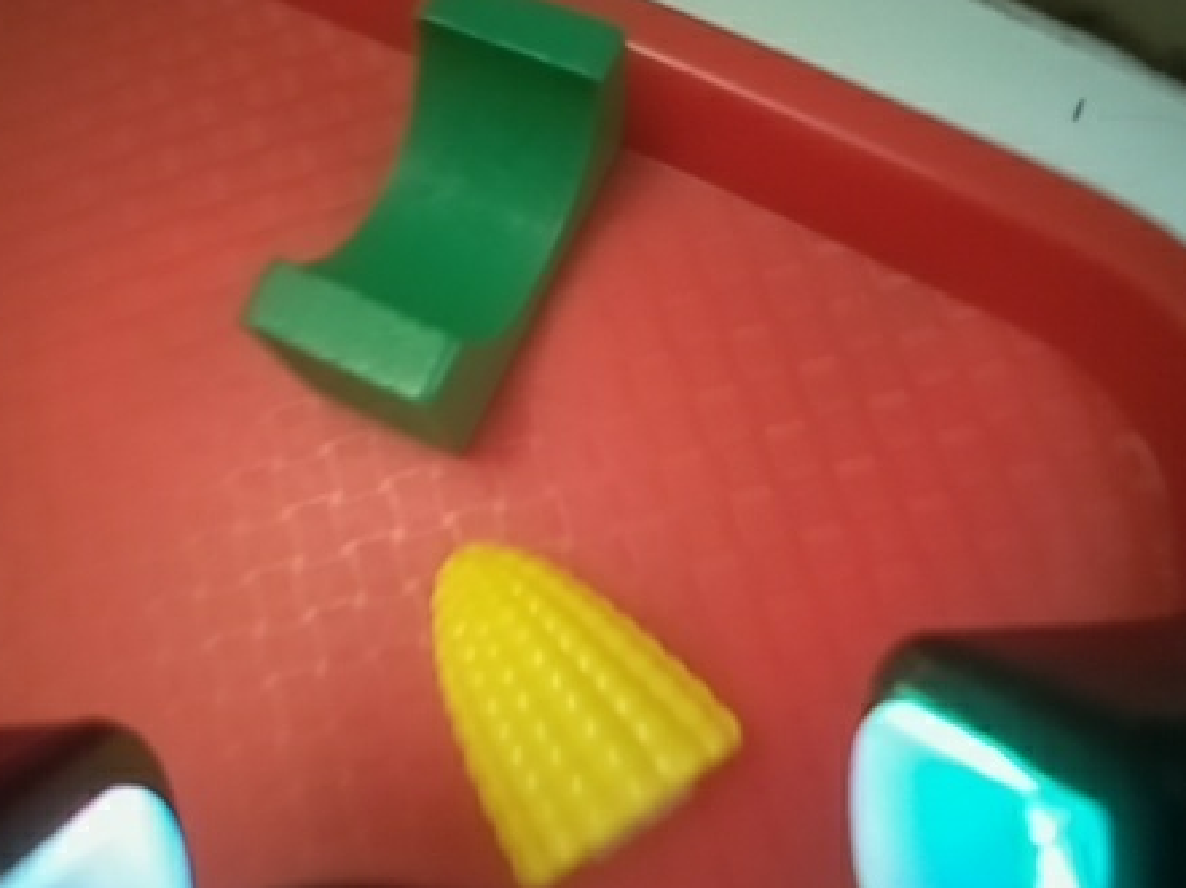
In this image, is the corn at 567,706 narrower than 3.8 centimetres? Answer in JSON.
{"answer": true}
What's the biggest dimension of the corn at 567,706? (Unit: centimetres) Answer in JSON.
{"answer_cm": 4.3}
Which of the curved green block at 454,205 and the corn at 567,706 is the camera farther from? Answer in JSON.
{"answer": "curved green block"}
